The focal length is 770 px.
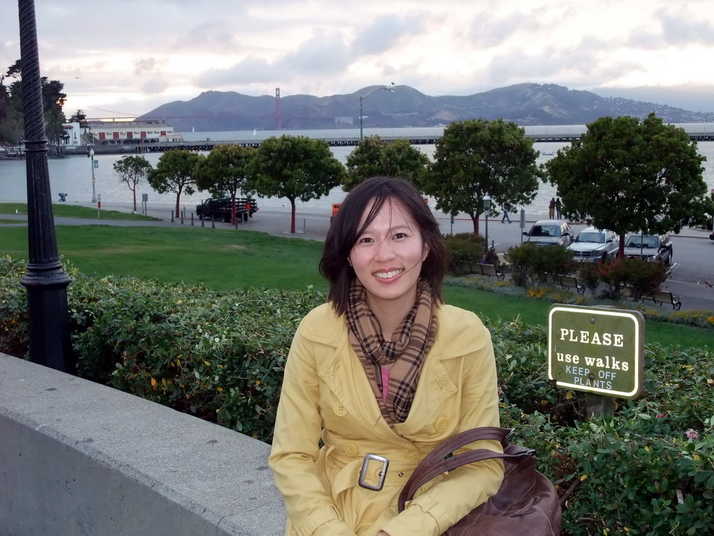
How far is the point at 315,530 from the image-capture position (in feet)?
6.89

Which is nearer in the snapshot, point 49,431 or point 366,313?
point 366,313

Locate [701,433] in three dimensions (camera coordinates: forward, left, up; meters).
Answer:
(2.74, -1.23, -0.59)

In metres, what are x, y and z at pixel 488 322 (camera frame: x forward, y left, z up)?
(5.21, -0.89, -0.37)

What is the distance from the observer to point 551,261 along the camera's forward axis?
974 inches

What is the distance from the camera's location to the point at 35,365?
486cm

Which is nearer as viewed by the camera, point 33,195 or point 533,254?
point 33,195

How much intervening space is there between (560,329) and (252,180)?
1672 inches

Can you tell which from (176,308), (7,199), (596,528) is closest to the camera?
(596,528)

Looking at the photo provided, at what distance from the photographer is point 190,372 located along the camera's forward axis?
4.29m

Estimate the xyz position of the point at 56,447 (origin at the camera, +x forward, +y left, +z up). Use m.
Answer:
(3.49, 1.37, -0.81)

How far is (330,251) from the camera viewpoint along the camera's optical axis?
95.6 inches

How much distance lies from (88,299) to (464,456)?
428 centimetres

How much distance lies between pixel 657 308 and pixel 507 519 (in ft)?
69.7

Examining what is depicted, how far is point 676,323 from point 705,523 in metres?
19.0

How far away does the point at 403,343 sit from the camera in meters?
2.26

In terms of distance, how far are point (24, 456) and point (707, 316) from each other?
62.6ft

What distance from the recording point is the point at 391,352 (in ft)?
7.38

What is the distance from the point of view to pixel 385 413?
2213 millimetres

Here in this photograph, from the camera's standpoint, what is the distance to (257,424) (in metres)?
3.99

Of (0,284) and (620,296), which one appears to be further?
(620,296)

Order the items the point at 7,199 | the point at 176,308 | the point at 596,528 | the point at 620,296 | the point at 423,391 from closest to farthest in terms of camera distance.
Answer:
the point at 423,391
the point at 596,528
the point at 176,308
the point at 620,296
the point at 7,199

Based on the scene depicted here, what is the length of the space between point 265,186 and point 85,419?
39442 mm
